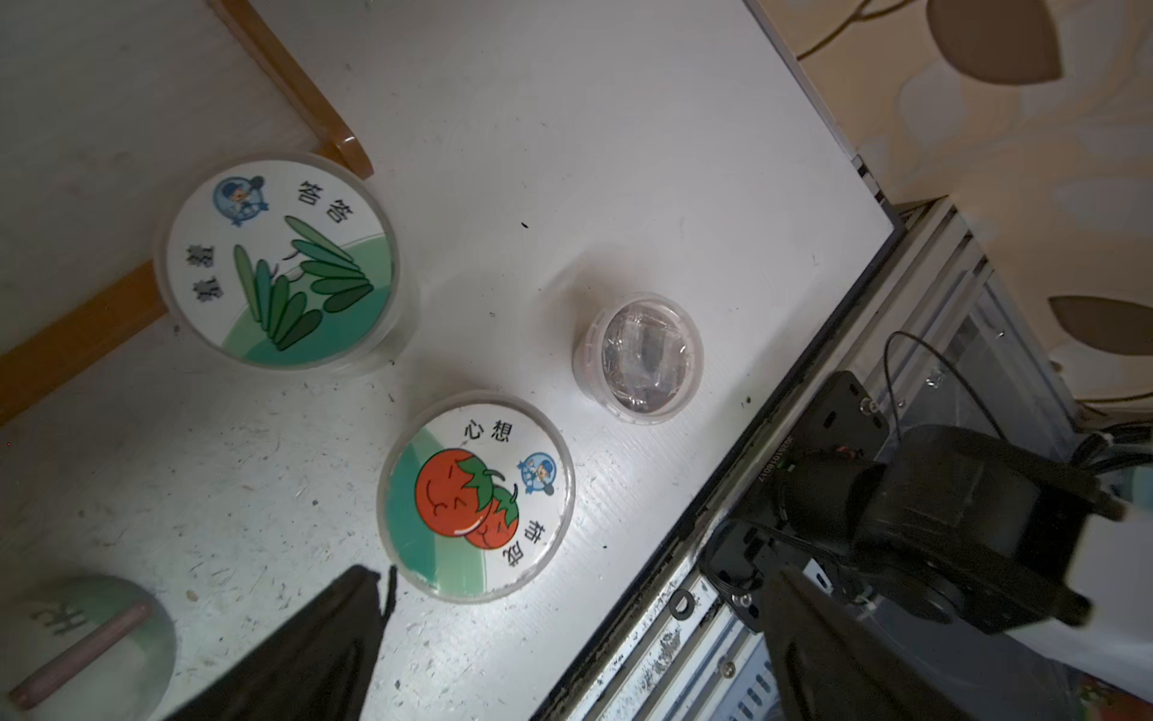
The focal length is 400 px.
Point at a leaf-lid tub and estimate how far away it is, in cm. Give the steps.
Location: (277, 262)
Edges: (267, 157), (290, 370)
Apparent size = sqrt((290 - 267)^2 + (370 - 157)^2) = 214 px
Actual size: about 7.7 cm
Depth = focal length * actual size / apparent size = 400 * 7.7 / 214 = 14.4 cm
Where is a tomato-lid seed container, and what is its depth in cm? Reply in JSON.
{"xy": [477, 497], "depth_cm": 16.8}
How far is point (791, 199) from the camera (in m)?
0.337
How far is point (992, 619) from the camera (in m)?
0.179
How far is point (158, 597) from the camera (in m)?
0.204
